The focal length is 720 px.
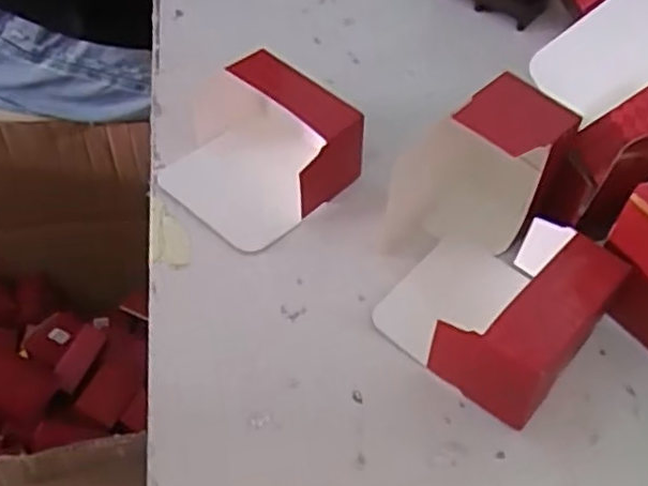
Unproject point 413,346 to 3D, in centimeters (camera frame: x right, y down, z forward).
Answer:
(5.1, 5.9, 40.8)

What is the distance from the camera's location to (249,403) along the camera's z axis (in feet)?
1.263

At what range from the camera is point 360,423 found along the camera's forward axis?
0.380 metres

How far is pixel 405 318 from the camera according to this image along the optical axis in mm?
417

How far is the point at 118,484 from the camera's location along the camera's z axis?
689mm

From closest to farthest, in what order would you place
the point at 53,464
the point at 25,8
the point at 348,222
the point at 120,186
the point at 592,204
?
the point at 592,204, the point at 348,222, the point at 53,464, the point at 25,8, the point at 120,186

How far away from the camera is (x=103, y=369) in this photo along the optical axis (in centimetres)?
98.1

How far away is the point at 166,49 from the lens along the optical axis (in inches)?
22.56

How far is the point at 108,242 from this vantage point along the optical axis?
1093 millimetres

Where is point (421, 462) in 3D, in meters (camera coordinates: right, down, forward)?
(0.050, 0.112, 0.368)

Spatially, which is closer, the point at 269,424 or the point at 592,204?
the point at 269,424

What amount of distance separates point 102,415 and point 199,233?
556 mm

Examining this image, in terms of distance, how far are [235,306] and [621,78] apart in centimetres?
29.3

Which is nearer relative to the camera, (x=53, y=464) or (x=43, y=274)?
(x=53, y=464)

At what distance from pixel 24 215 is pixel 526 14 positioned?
767mm

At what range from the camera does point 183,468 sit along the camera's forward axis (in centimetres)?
36.1

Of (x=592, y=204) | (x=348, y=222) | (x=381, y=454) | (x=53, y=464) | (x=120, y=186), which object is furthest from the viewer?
(x=120, y=186)

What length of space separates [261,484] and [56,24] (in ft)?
2.468

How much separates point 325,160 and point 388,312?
102 millimetres

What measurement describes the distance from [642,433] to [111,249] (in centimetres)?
87.5

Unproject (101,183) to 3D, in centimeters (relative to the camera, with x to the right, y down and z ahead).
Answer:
(-31.1, -8.3, 102.0)

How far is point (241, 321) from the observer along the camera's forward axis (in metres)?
0.417
